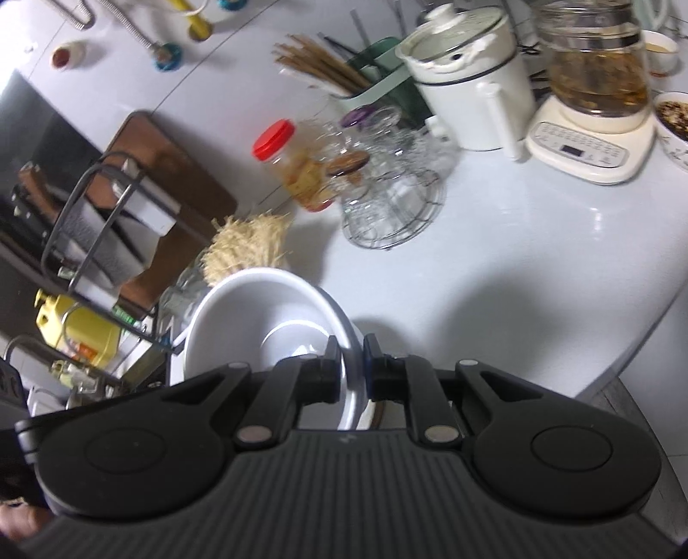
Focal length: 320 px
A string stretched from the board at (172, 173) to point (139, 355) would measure 0.57 m.
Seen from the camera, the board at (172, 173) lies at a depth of 0.51 m.
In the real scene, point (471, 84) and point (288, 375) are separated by 0.40 m, point to point.
